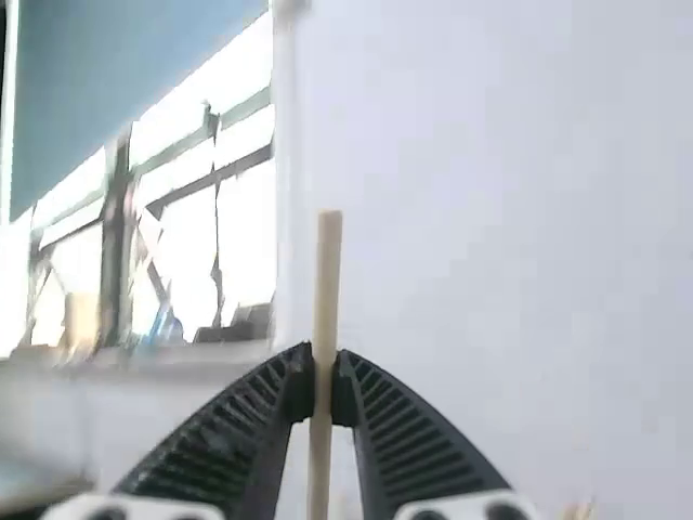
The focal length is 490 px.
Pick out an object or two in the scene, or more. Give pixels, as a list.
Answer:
- single wooden chopstick [326,284]

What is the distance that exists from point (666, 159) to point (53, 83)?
1808 mm

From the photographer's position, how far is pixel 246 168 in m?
0.950

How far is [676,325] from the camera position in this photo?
425 millimetres

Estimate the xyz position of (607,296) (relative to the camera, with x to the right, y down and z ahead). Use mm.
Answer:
(235, 33, 460)

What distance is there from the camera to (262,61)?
3.030 ft

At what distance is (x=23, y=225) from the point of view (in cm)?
179.1

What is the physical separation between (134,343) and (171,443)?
1.230 metres

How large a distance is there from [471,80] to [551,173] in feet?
0.478

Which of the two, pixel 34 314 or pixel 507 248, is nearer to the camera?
pixel 507 248

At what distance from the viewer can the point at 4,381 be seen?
177.0 centimetres

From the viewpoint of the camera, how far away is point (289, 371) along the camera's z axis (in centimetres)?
11.0

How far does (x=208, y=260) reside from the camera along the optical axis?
1.038 m

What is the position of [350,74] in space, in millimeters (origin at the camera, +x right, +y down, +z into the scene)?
(-10, -258, 675)

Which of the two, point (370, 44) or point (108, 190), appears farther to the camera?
point (108, 190)

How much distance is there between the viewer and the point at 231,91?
0.996 meters

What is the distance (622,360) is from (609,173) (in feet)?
0.569

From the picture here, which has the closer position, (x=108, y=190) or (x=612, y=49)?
(x=612, y=49)
